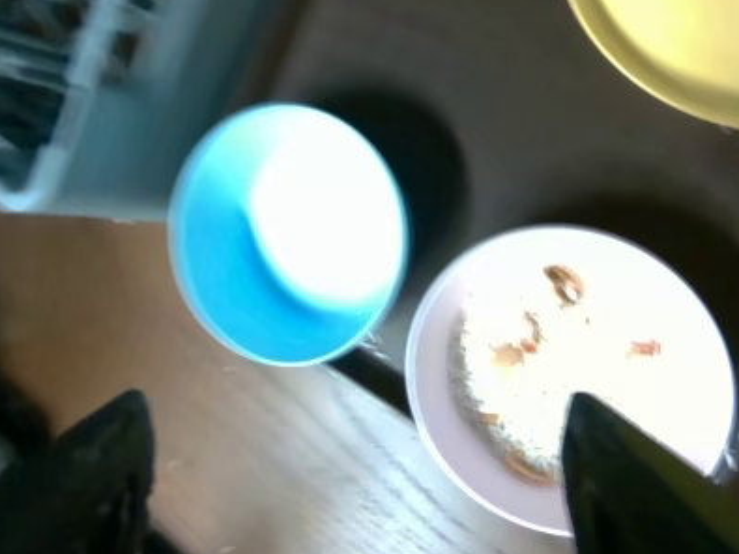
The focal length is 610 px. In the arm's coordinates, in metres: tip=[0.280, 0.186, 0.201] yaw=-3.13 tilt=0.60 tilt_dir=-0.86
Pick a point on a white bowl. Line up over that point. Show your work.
White bowl: pixel (676, 354)
Where the gripper would land: (528, 307)
Offset right in the image ≈ 0.061 m
Offset up in the image ≈ -0.018 m
Image right, in the arm's axes = (cos(yaw), sin(yaw)) = (cos(-3.13), sin(-3.13)) = (-1.000, -0.012)
Image up, in the arm's axes = (-sin(yaw), cos(yaw)) = (0.012, -1.000)
Move = offset right * image right + offset up * image up = 0.061 * (-1.000, -0.012) + (-0.018) * (0.012, -1.000) = (-0.061, 0.017) m
Target = tip + move = (0.280, 0.186) + (-0.061, 0.017) = (0.219, 0.203) m
Distance to move = sqrt((-0.061)^2 + 0.017^2) = 0.063 m
Lined up already (within 0.02 m)? 0.063 >= 0.02, so no
